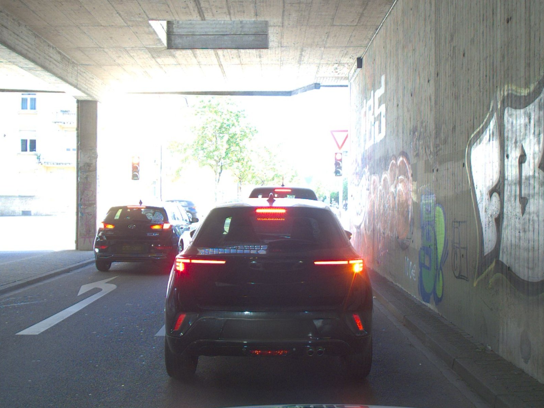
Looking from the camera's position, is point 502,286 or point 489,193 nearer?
point 502,286

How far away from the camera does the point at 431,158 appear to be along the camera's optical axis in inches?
300

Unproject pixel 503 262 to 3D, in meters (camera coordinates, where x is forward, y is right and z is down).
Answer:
(5.25, 2.25, 0.55)

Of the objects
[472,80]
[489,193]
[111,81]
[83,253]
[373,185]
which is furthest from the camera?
[111,81]

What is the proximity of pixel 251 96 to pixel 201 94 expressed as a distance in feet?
5.29

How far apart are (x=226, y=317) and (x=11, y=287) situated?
631 cm

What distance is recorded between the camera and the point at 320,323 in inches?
172

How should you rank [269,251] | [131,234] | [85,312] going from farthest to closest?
1. [131,234]
2. [85,312]
3. [269,251]

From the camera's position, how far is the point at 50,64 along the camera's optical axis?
12229 mm

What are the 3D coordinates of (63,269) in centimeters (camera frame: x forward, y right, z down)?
(1157, -430, 128)

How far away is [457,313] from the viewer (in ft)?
21.5

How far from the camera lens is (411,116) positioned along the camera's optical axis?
8.75 meters

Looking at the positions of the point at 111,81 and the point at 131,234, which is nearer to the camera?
the point at 131,234

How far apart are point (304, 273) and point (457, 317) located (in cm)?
318

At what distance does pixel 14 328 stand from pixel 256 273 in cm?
382

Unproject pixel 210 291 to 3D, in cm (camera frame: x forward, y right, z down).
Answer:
(439, -49, 66)

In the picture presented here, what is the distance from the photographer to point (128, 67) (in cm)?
1427

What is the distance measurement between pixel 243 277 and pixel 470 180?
10.6 ft

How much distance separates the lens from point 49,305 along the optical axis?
800 cm

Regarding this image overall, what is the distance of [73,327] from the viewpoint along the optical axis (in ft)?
22.0

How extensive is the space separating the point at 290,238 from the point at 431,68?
4408 mm

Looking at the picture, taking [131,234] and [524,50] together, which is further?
[131,234]

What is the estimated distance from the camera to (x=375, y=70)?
11.9 meters
